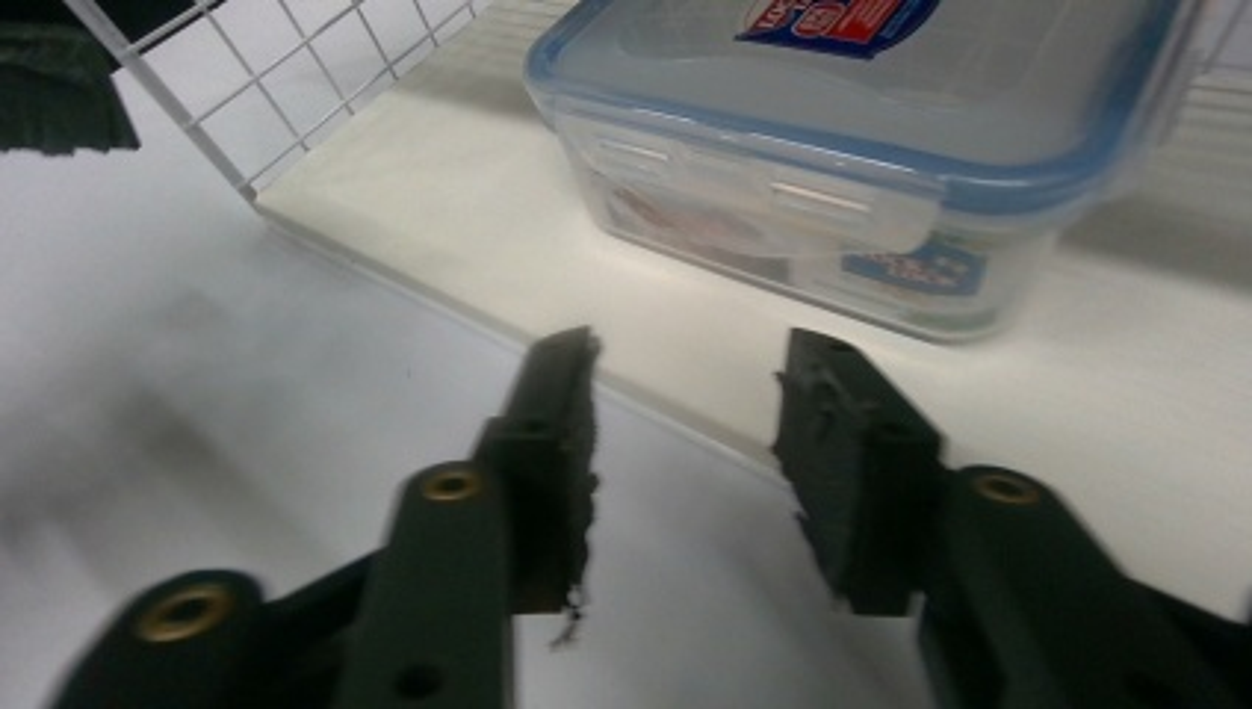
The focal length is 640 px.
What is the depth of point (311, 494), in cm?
16.9
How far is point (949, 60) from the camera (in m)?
0.116
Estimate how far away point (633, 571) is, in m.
0.140
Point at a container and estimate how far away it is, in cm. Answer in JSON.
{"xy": [840, 149], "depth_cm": 11.0}
